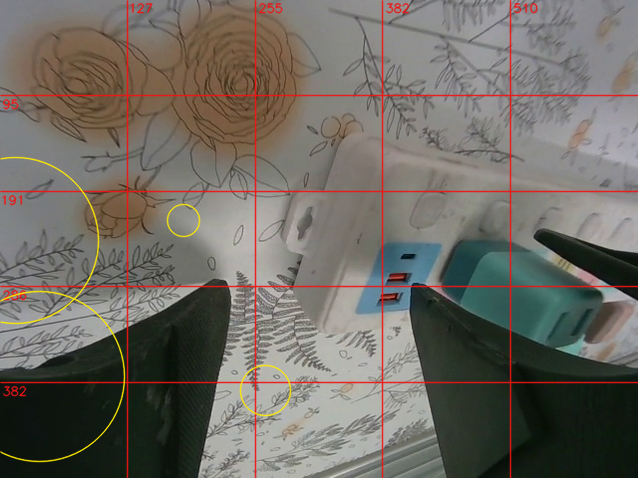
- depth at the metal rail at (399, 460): 342 mm
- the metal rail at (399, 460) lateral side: right
